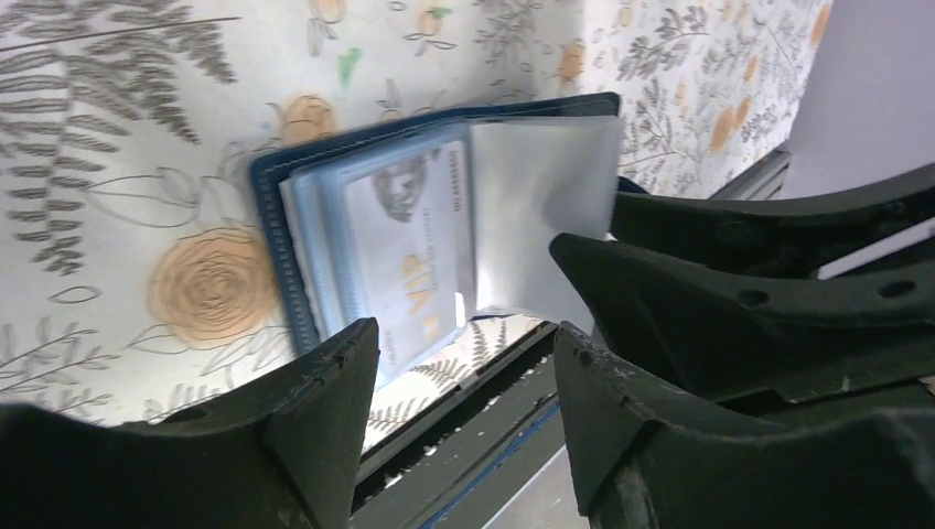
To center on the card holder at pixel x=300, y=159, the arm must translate left.
